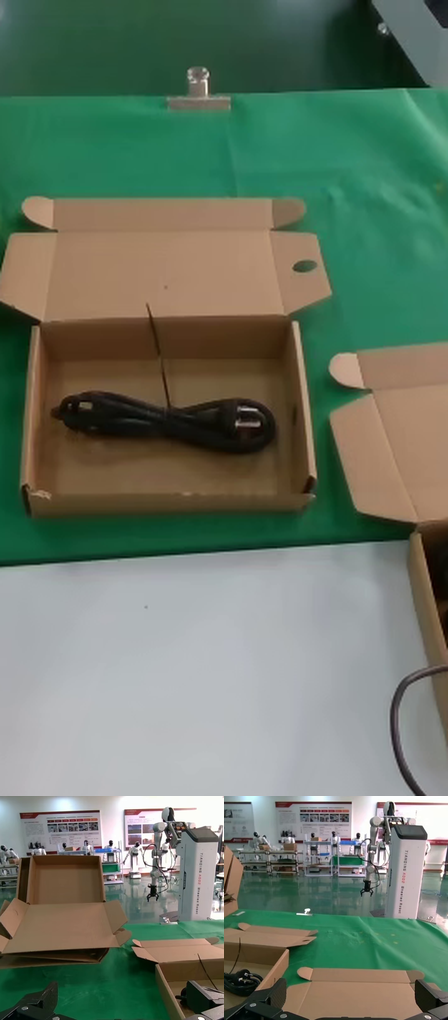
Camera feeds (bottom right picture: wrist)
Which object, the spot at pixel (423, 816) or the glossy green floor located at (330, 896), has more distance to the camera?
spot at pixel (423, 816)
From this vantage point, how far off is the spot at pixel (293, 994) (m)? Leave out the unit.
0.39
Guess how far the spot at pixel (434, 960) is from the lens. Answer in m. Leave out the unit.
0.51
